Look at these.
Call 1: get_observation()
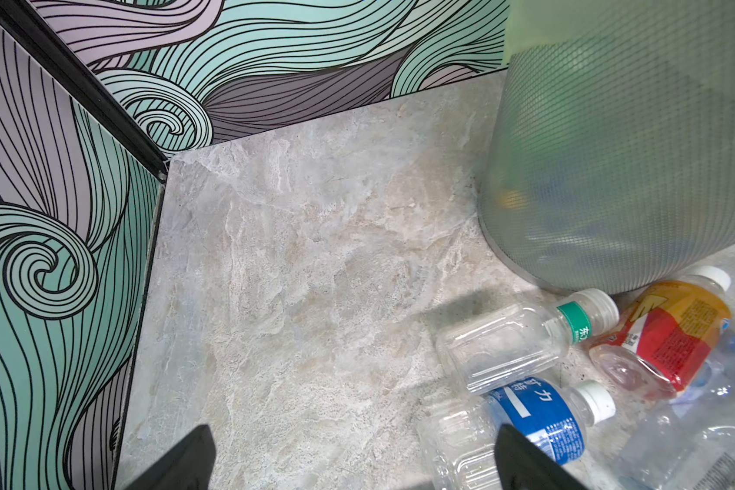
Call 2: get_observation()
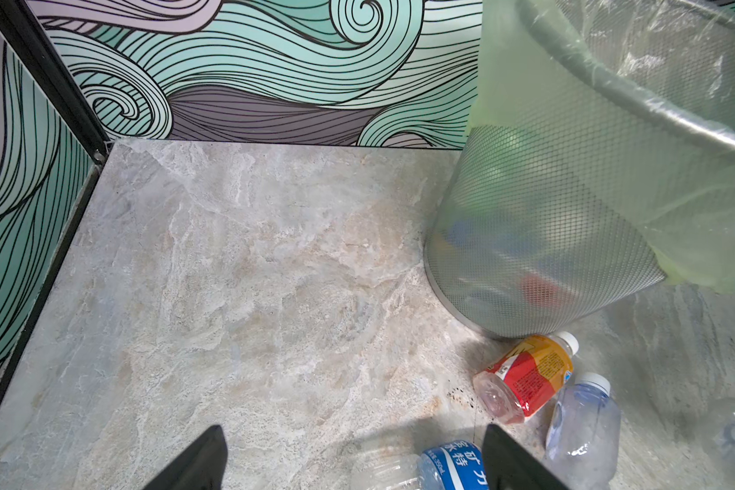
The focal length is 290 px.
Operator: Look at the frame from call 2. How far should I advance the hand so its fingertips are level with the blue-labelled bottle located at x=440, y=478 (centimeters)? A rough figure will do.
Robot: 9 centimeters
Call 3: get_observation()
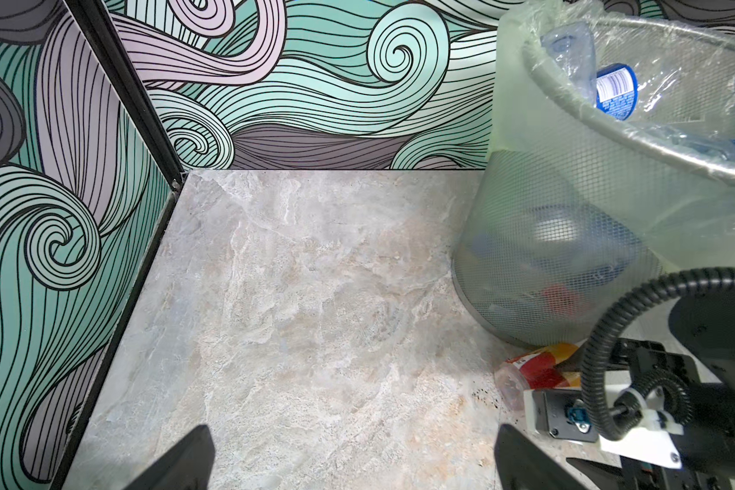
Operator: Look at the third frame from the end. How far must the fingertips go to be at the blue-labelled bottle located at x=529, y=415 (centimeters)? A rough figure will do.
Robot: 20 centimeters
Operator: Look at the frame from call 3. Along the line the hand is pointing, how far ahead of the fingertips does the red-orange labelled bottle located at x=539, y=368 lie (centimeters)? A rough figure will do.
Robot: 18 centimeters
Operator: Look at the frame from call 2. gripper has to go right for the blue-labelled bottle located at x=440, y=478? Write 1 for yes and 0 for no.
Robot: 1
